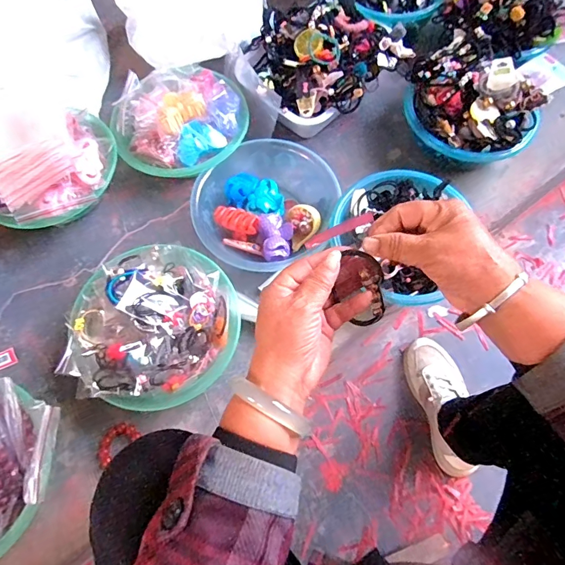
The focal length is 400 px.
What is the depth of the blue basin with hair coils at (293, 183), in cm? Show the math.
Opposite edges: (190, 194), (342, 194)
True size ≈ 25.3 cm
Apparent size = 342 − 190 = 152 px
Distance = focal length × true size / apparent size = 400 × 25.3 / 152 = 66.6 cm
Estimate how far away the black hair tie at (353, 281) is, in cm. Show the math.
Opposite edges: (358, 250), (358, 326)
True size ≈ 6.8 cm
Apparent size = 326 − 250 = 76 px
Distance = focal length × true size / apparent size = 400 × 6.8 / 76 = 35.8 cm
